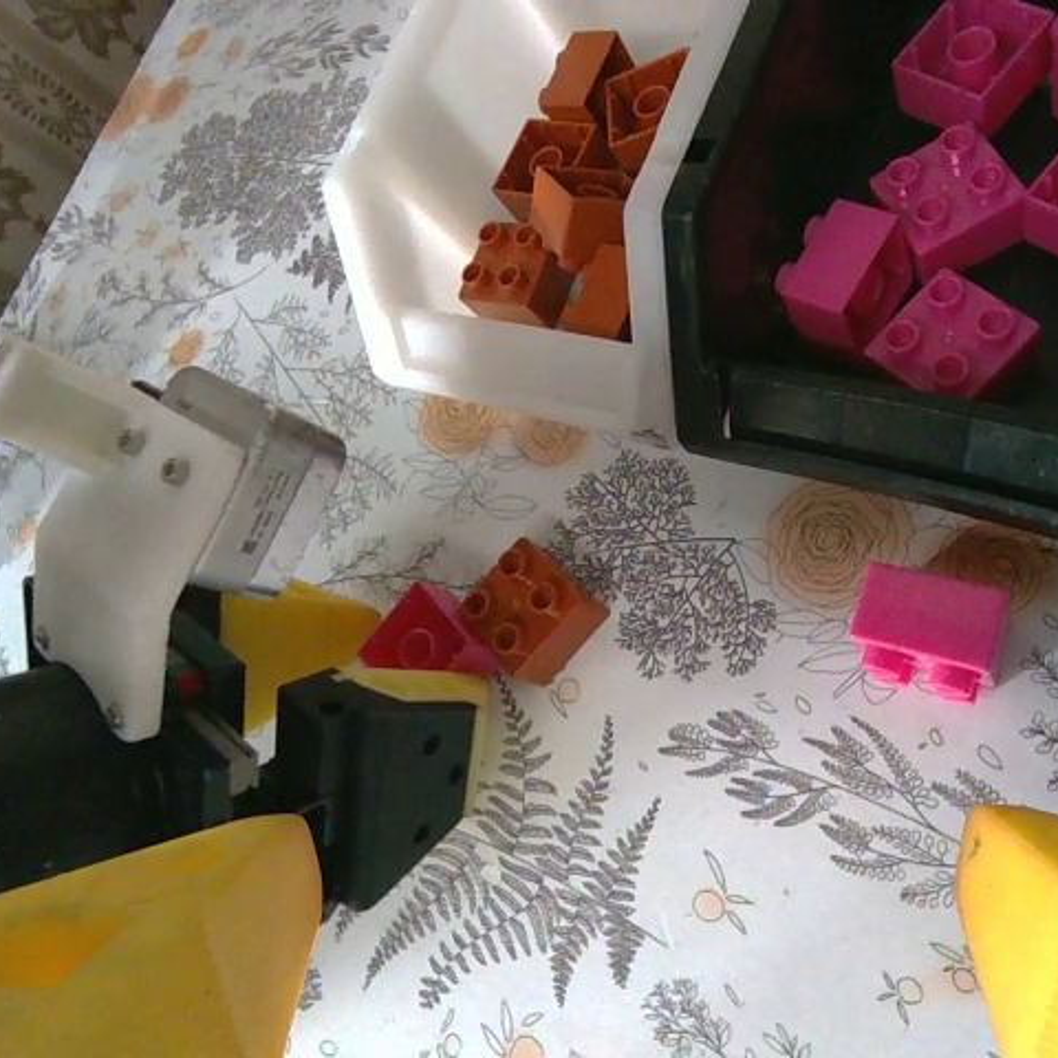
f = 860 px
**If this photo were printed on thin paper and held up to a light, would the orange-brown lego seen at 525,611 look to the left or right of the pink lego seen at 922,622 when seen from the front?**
left

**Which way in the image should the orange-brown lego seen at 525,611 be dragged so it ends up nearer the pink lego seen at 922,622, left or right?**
right

